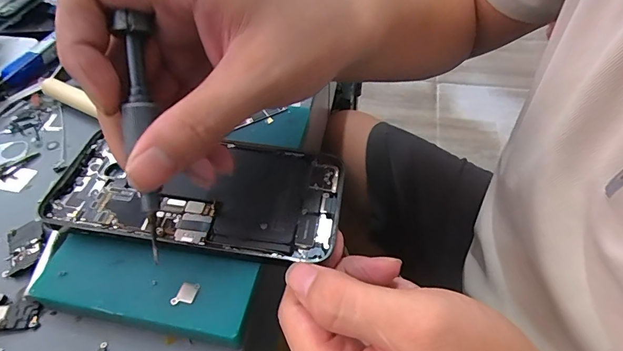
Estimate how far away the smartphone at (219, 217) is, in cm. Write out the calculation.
Opposite edges: (55, 182), (338, 223)
True span across the line of sight ~ 16.3 cm
Span in the image = sqrt((338 - 55)**2 + (223 - 182)**2) = 286 px
Focal length ~ 390 px
Distance = focal length * true span / span in the image = 390 * 16.3 / 286 = 22.2 cm
